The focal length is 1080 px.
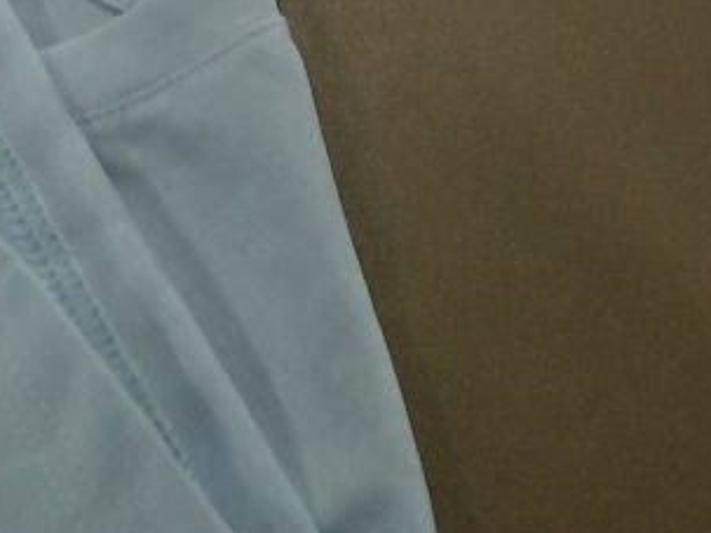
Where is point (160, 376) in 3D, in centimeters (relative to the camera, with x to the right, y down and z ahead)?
(-3.2, 1.8, 17.9)

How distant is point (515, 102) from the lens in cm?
19.0

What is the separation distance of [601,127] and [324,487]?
76 millimetres

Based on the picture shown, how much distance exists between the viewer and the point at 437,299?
181mm

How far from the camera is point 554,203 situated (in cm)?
18.4

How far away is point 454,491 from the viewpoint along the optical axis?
0.171m

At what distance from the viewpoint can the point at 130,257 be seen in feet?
0.611

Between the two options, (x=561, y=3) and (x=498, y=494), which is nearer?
(x=498, y=494)

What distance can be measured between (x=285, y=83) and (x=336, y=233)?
1.20 inches

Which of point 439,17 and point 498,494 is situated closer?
point 498,494

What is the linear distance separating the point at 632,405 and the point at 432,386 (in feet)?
0.098

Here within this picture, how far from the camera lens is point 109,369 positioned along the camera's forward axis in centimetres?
18.0

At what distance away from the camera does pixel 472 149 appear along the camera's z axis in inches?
7.41

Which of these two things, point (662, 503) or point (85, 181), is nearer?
point (662, 503)

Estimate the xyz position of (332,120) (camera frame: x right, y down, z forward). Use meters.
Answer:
(-0.004, -0.026, 0.192)

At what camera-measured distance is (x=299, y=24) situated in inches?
7.84

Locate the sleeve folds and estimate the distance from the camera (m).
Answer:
[71, 231], 0.189 m
